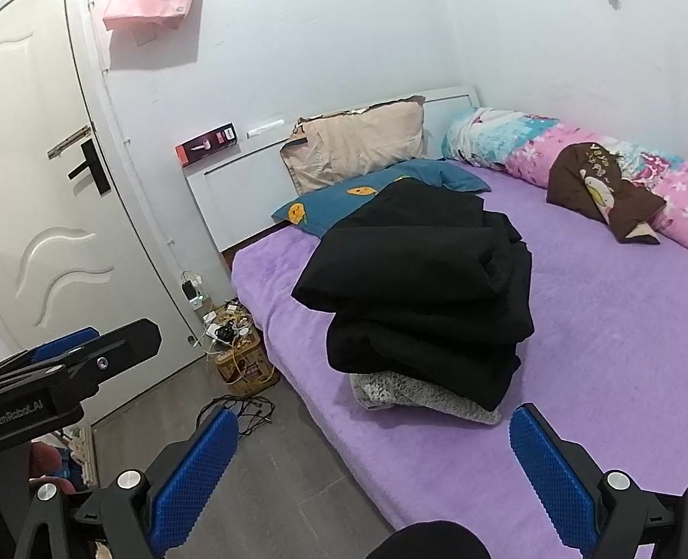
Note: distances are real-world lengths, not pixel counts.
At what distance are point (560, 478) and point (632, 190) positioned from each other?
115.6 centimetres

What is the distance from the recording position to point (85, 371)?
0.113 meters

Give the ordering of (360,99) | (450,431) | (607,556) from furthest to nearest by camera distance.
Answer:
1. (360,99)
2. (450,431)
3. (607,556)

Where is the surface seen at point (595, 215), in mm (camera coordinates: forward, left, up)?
(867, -793, 230)

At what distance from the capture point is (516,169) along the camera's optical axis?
1206 millimetres

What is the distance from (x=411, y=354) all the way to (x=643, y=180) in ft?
3.570

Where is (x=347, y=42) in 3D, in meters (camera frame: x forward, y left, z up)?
(1.310, 0.010, 1.105)

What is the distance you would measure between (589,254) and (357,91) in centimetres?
121.2

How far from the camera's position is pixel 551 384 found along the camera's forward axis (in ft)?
1.592

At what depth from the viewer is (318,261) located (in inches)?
17.23

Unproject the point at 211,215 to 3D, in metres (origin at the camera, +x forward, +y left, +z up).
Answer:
(1.226, 0.508, 0.253)

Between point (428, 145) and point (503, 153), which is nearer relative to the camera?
point (503, 153)

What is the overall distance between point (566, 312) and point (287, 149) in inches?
44.12

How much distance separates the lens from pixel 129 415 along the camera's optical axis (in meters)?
1.364

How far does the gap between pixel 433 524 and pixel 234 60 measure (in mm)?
1536

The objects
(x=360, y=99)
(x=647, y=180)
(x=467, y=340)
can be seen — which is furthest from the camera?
(x=360, y=99)

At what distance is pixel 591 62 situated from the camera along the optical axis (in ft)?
3.144

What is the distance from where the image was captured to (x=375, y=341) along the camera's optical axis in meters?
0.422

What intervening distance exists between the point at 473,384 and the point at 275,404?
3.177 feet

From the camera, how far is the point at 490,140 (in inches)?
51.27

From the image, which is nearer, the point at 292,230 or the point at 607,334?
the point at 607,334

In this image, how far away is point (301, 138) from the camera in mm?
1236

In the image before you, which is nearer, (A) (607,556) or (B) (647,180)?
(A) (607,556)
